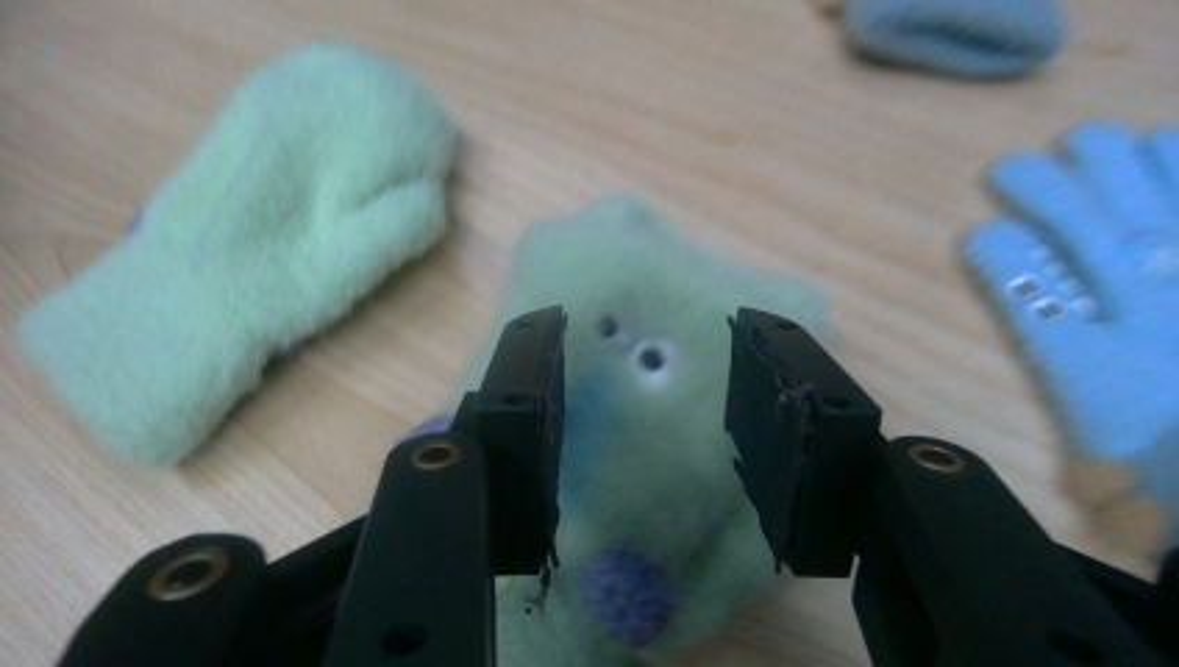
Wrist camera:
(1) If a vertical line is drawn on the image halfway between the blue glove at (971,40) and the green mitten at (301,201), is the blue glove to its left or right?
Solution: right
(2) If the blue glove were turned to face the green mitten, would it be facing to the right or left in the photo?
Solution: left
